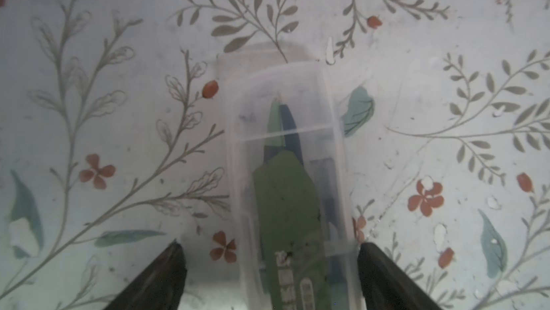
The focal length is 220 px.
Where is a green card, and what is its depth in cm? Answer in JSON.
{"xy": [289, 215], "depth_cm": 8.1}
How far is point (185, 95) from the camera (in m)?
0.093
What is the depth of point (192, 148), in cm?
9.3
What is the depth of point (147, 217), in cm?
9.3
